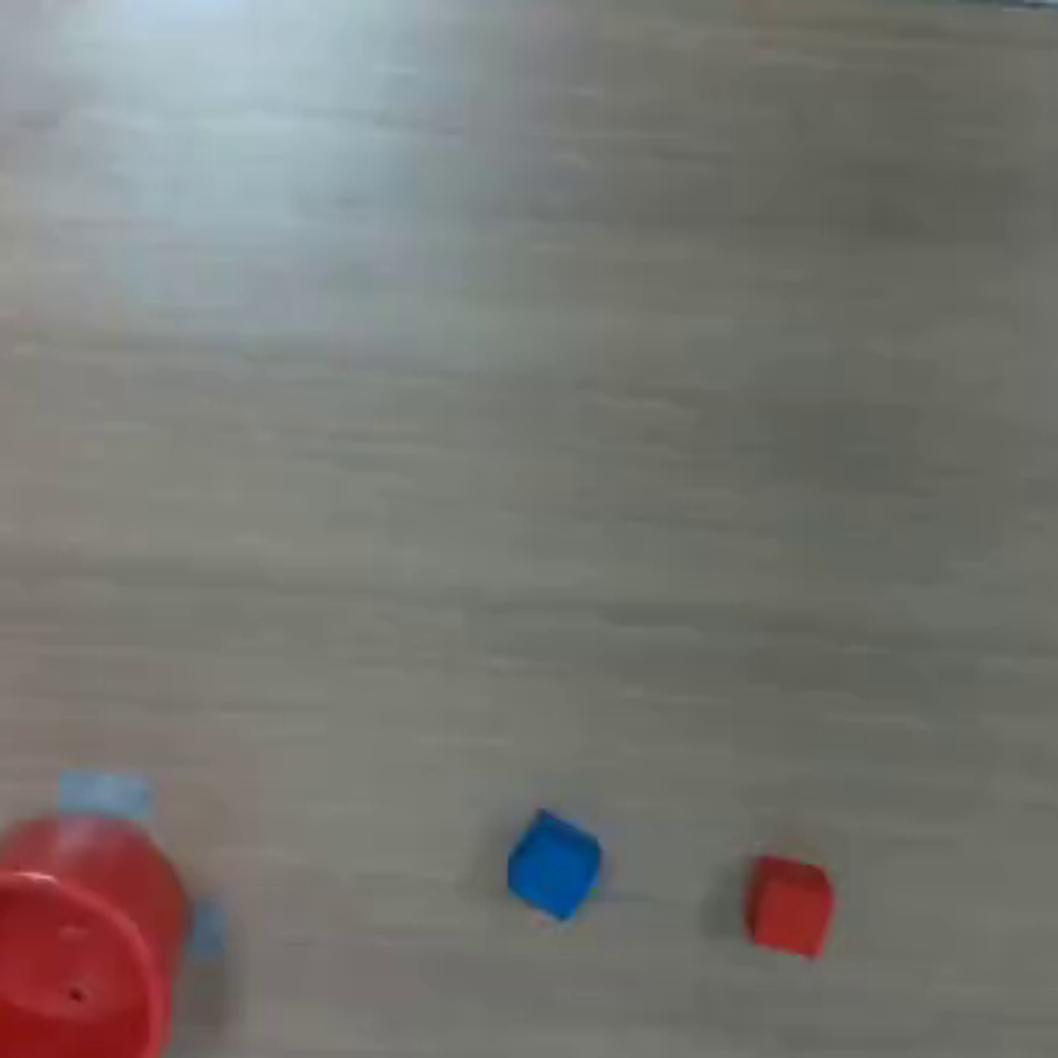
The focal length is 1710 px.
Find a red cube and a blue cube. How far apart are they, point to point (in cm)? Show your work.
Red cube: pixel (792, 905), depth ~ 61.8 cm
Blue cube: pixel (557, 868), depth ~ 60.8 cm
Gap in the image plane ~ 8.6 cm
Depth gap = 61.8 - 60.8 = 1.0 cm
Straight-line distance = sqrt(gap in the image plane**2 + depth gap**2) = sqrt(8.6**2 + 1.0**2) = 8.7 cm
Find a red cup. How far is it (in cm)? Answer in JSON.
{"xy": [23, 989], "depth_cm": 63.5}
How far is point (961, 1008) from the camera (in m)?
0.659
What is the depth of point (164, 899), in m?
0.605
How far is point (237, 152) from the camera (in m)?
0.572
